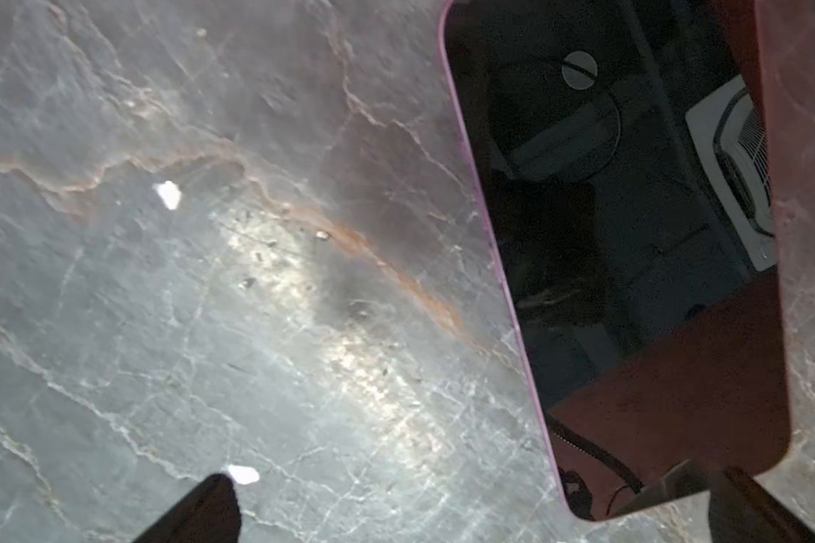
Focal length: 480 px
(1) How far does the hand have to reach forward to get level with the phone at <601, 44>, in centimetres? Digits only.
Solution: 5.2
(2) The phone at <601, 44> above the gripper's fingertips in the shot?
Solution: yes
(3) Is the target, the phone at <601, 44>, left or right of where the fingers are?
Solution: right
